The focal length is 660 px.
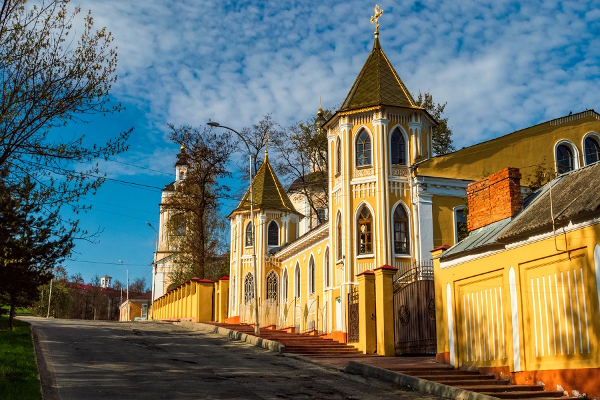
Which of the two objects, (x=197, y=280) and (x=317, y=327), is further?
(x=197, y=280)

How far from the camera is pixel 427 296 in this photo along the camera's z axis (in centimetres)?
1927

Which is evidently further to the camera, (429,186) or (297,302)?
(297,302)

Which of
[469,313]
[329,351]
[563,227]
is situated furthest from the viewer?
[329,351]

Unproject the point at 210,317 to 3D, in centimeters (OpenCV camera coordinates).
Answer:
(-484, 635, 3547)

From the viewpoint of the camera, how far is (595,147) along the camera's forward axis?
27250 mm

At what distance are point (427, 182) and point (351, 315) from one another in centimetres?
603

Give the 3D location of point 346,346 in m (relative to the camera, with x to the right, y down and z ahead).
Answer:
(1.54, 4.85, 21.80)

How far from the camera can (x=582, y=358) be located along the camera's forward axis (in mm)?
11117

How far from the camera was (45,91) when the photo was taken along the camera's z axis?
1188 centimetres

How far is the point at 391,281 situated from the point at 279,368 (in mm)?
5422

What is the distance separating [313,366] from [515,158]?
547 inches

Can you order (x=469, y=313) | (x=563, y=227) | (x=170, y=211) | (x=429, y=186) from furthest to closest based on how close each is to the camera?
(x=170, y=211) > (x=429, y=186) > (x=469, y=313) > (x=563, y=227)

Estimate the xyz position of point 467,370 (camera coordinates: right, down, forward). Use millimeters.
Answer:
(3670, 3744, 14445)

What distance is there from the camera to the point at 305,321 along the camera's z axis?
2947 cm

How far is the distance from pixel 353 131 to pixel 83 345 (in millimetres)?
12789

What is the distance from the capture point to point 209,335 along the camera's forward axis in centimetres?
2623

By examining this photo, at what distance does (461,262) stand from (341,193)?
10717 millimetres

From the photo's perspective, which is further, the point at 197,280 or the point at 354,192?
the point at 197,280

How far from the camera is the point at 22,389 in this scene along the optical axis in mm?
10188

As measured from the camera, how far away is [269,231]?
37.8 meters

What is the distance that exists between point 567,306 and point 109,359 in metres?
10.4

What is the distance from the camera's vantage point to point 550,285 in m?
12.0
